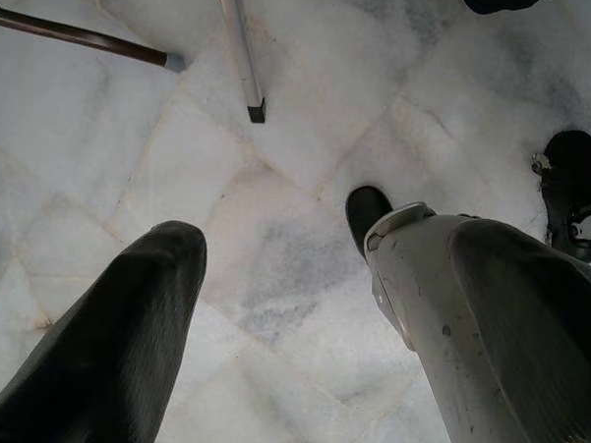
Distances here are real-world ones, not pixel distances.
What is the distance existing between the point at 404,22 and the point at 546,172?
0.301m

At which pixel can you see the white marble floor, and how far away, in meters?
[281, 156], 0.613 meters

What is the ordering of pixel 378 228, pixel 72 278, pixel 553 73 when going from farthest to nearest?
pixel 72 278
pixel 553 73
pixel 378 228

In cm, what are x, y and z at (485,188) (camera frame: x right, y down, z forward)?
(28.3, -5.0, 58.7)

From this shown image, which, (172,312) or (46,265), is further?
(46,265)

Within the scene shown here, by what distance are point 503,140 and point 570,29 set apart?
6.84 inches

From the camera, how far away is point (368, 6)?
1.865ft

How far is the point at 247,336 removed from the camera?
66.6 centimetres

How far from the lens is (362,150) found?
0.598m

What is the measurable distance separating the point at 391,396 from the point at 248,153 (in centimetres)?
45.7

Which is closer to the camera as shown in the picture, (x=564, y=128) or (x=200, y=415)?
(x=564, y=128)

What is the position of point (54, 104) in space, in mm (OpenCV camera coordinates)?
(-388, -189, 643)

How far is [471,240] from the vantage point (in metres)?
0.093

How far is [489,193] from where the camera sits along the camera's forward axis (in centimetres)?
58.8

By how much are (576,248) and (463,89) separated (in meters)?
0.275

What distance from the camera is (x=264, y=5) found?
0.582m

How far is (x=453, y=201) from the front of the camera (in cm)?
59.5

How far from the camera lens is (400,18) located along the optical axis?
56.6cm
